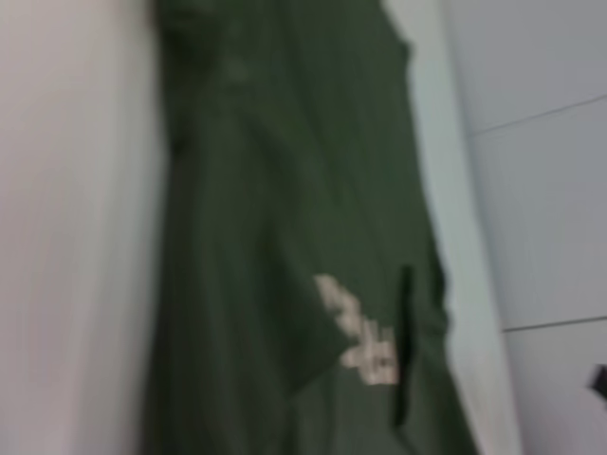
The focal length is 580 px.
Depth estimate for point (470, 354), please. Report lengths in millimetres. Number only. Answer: 735
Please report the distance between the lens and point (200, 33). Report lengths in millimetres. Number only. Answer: 279
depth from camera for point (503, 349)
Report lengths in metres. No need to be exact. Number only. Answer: 0.96
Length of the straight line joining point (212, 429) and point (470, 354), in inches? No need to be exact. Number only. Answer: 22
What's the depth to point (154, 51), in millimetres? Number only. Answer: 276
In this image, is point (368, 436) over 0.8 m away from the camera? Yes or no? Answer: No
